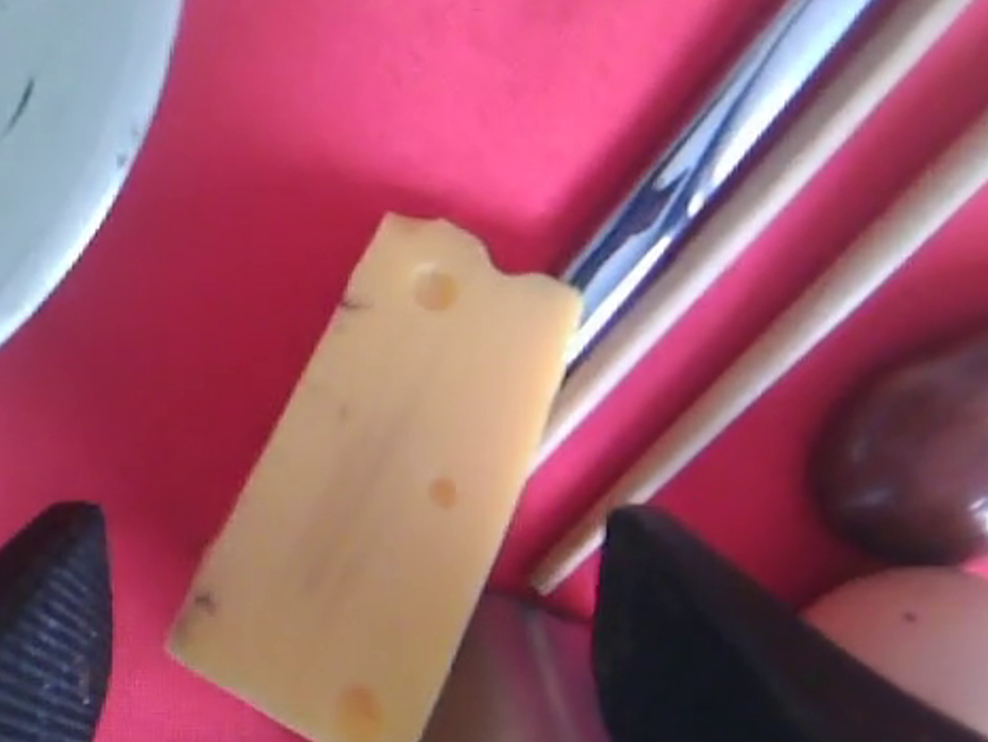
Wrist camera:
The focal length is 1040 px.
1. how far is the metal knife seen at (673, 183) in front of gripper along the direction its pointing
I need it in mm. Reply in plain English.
Measured along the approach axis, the fingertips are short of the metal knife seen at (673, 183) by 46 mm.
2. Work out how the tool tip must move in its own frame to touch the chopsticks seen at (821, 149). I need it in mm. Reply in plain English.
The hand-frame displacement from the fingertips to the chopsticks seen at (821, 149) is 66 mm to the right, 40 mm up and 46 mm forward.
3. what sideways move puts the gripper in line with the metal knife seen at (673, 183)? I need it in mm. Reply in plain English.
For the fingers to line up with the metal knife seen at (673, 183), the hand should shift 46 mm to the right.
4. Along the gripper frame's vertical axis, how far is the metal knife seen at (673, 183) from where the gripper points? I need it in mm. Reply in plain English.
The up/down move of the end effector in its own frame that lines it up with the metal knife seen at (673, 183) is 35 mm up.
